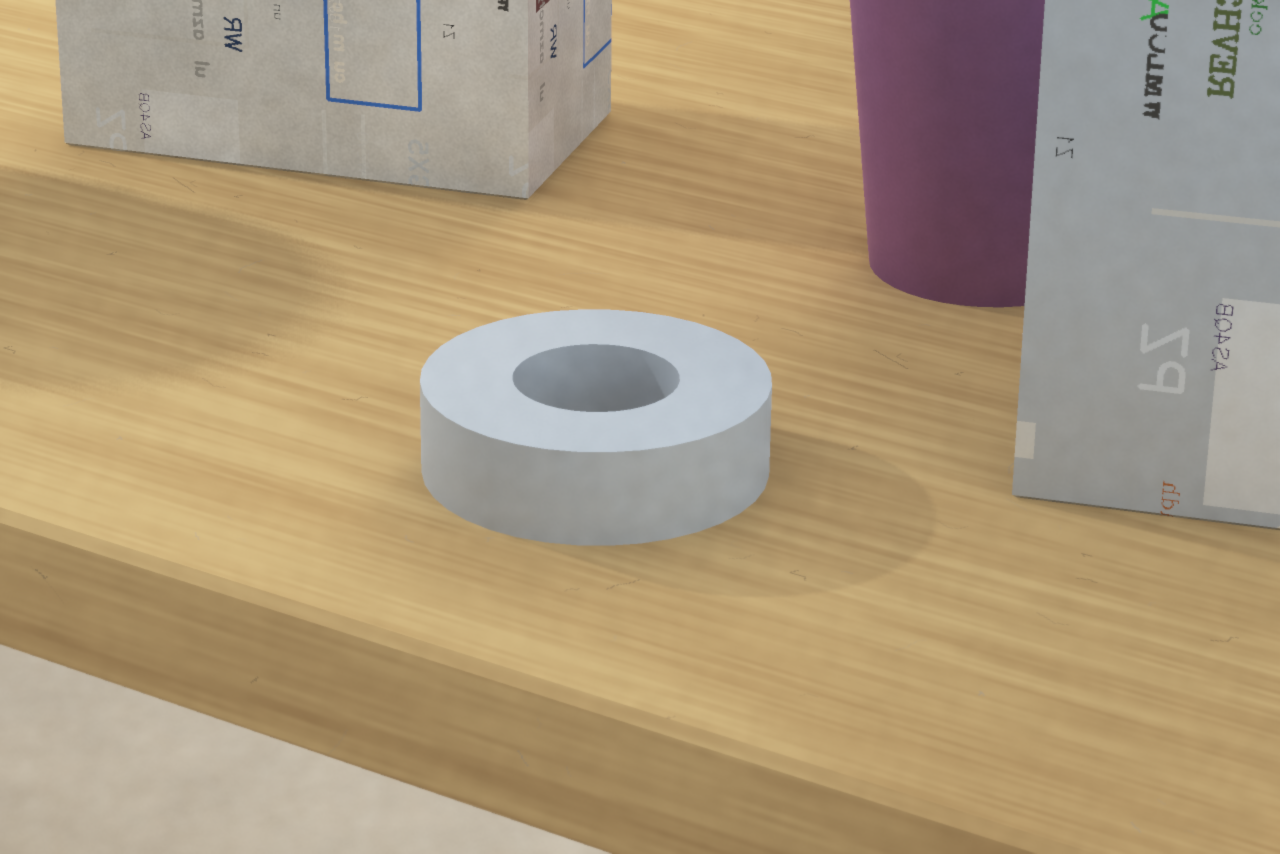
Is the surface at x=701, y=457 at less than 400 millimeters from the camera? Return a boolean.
False
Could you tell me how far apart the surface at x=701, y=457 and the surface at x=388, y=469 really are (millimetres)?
66
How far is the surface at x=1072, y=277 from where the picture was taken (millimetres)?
598
